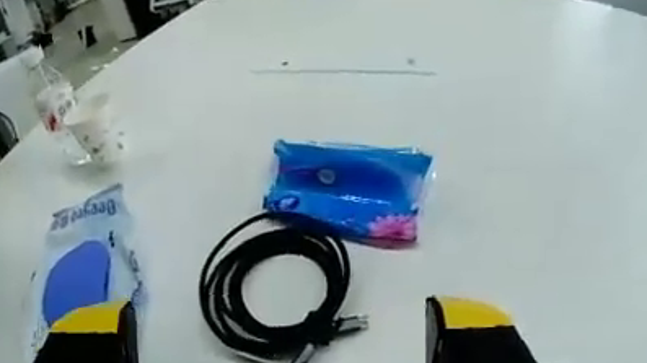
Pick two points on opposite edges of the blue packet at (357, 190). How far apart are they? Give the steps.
True span ≈ 12.0 cm
Edge pixels: (273, 179), (420, 199)
Span in the image = √((420 − 273)² + (199 − 179)²) = 148 px
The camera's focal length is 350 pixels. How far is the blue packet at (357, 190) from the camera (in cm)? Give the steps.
Distance = focal length × true span / span in the image = 350 × 12.0 / 148 = 28.4 cm
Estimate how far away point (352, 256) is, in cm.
23.9
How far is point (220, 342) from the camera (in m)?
0.206
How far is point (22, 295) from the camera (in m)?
0.259
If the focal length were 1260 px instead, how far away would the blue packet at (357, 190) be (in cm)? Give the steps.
Distance = focal length × true span / span in the image = 1260 × 12.0 / 148 = 102.2 cm
